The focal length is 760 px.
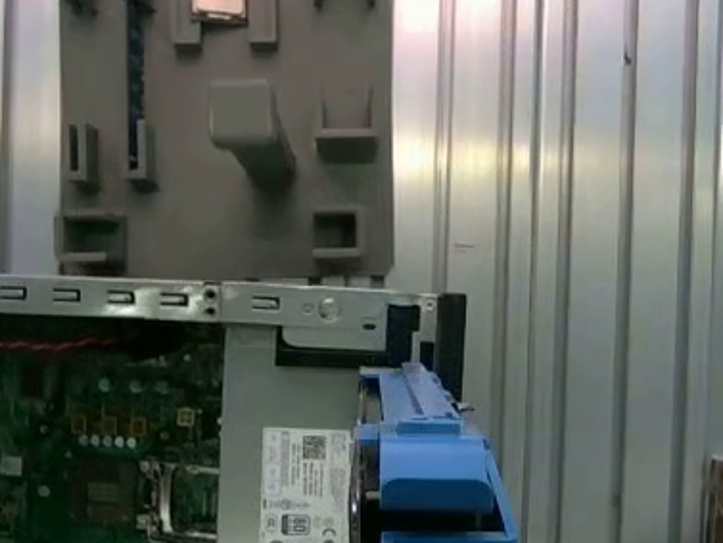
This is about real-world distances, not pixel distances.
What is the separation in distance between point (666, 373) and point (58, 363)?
0.386 meters

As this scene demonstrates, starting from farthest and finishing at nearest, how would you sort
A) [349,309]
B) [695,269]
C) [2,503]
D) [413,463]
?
[695,269] > [2,503] > [349,309] > [413,463]

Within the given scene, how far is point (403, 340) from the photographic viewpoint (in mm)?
318

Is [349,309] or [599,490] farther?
[599,490]

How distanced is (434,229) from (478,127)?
7.2 centimetres

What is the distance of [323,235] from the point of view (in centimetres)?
47.1

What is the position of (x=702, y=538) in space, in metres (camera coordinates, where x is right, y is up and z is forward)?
(0.224, -0.175, 0.484)

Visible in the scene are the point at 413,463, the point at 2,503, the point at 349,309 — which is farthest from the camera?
the point at 2,503

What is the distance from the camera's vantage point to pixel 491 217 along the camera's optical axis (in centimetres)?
49.3

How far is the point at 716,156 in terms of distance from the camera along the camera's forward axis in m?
0.499

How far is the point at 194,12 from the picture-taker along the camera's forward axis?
0.478 meters

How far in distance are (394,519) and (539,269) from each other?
15.53 inches

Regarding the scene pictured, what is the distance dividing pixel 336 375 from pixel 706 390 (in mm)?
288

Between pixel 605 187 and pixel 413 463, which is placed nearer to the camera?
pixel 413 463

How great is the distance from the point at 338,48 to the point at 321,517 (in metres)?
0.297

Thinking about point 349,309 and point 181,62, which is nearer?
point 349,309

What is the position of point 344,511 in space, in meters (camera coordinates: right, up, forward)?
(-0.008, -0.104, 0.326)

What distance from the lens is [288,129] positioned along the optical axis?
19.17 inches

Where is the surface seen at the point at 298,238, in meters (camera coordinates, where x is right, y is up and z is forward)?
(-0.040, 0.020, 0.485)

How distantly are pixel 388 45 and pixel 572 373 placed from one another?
0.241m

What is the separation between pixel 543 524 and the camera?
1.591ft

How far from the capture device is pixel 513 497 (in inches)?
19.10

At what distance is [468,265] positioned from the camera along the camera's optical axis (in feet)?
1.613
